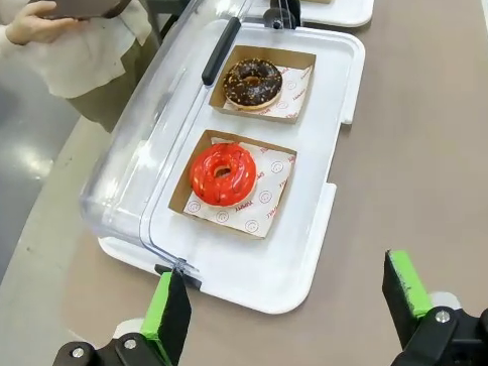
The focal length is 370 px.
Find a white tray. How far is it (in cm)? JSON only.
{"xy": [264, 276], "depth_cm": 44.3}
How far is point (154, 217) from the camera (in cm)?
50.2
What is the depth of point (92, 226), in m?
0.353
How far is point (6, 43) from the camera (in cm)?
53.0
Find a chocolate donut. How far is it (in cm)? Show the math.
Location: (253, 83)
Endpoints: (224, 84), (281, 84)
Apparent size = 281 − 224 = 57 px
Real size ≈ 8.9 cm
Distance = focal length × real size / apparent size = 370 × 8.9 / 57 = 57.8 cm
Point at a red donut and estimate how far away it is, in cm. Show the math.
Location: (224, 170)
Endpoints: (190, 174), (255, 174)
Apparent size = 255 − 190 = 65 px
Real size ≈ 8.8 cm
Distance = focal length × real size / apparent size = 370 × 8.8 / 65 = 50.1 cm
